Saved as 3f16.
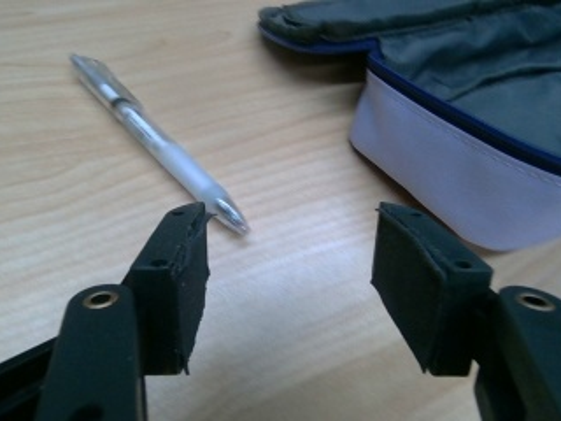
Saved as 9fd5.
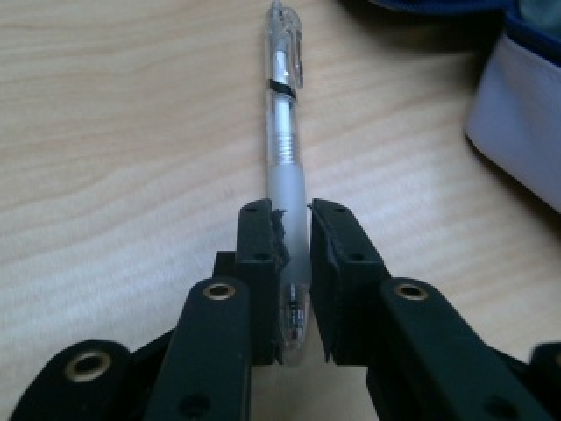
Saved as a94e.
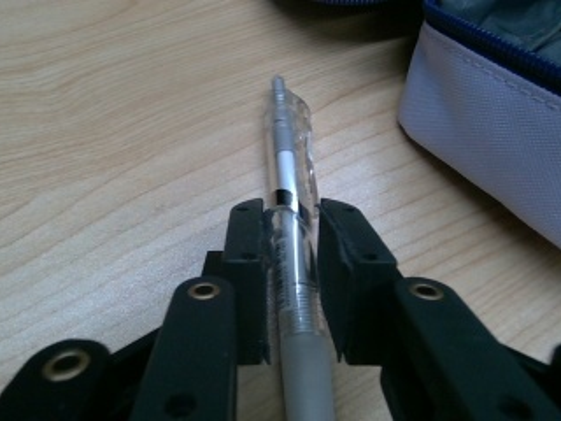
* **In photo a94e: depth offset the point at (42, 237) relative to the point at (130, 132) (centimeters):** -2.4
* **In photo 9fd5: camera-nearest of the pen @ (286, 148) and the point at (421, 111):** pen @ (286, 148)
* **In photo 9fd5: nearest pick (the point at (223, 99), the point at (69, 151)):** point at (69, 151)
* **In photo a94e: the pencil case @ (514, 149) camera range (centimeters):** 10.8
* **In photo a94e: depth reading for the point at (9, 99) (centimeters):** 13.7
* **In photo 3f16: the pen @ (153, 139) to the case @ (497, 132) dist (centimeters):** 13.4
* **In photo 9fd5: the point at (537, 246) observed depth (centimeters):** 12.7
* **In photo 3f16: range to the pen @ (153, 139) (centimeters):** 16.9
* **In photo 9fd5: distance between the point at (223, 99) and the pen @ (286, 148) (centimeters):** 4.4
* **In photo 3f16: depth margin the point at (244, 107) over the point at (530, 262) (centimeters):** 4.1
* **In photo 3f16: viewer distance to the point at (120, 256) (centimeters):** 14.1
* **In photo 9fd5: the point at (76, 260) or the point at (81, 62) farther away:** point at (81, 62)
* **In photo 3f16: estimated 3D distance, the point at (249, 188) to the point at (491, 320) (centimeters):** 11.6
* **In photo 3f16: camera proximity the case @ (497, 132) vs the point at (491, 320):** point at (491, 320)
